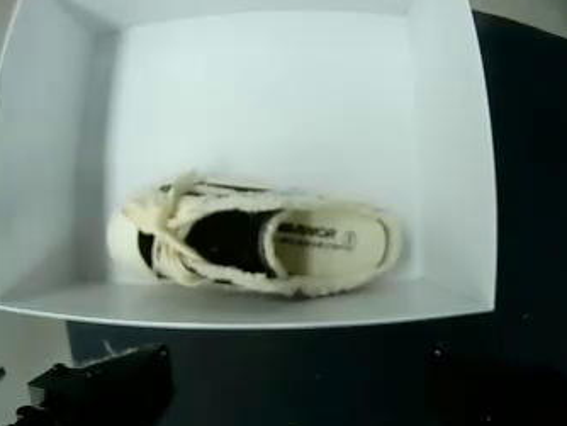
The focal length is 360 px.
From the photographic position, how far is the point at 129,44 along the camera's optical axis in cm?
35.5

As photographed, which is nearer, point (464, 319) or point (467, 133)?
point (467, 133)

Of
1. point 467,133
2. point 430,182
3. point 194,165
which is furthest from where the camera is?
point 194,165

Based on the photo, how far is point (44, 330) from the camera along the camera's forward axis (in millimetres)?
1049

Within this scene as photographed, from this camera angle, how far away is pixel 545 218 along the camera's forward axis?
334 millimetres

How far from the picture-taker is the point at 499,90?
340mm

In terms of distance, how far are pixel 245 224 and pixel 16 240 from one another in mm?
212

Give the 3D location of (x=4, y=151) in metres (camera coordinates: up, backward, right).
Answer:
(0.055, -0.238, -0.242)

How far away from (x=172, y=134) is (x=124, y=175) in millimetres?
66

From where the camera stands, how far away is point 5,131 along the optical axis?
0.781 feet

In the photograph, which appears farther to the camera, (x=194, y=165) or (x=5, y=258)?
(x=194, y=165)

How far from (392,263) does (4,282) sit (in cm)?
34.4

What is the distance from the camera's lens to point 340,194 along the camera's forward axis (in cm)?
34.2

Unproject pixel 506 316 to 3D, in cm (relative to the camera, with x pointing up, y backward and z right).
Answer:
(-11.4, -33.2, 24.8)

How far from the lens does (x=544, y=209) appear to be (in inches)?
13.15

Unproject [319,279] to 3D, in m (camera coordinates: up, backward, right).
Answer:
(-0.054, -0.287, 0.030)

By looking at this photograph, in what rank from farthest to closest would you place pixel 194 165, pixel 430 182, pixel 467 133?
pixel 194 165, pixel 430 182, pixel 467 133

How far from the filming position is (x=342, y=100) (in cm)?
34.4

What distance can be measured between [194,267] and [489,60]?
0.384m

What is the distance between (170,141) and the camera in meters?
0.350

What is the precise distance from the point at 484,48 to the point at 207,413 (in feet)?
1.705

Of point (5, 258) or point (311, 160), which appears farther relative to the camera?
point (311, 160)

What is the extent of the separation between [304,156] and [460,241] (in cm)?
16.7
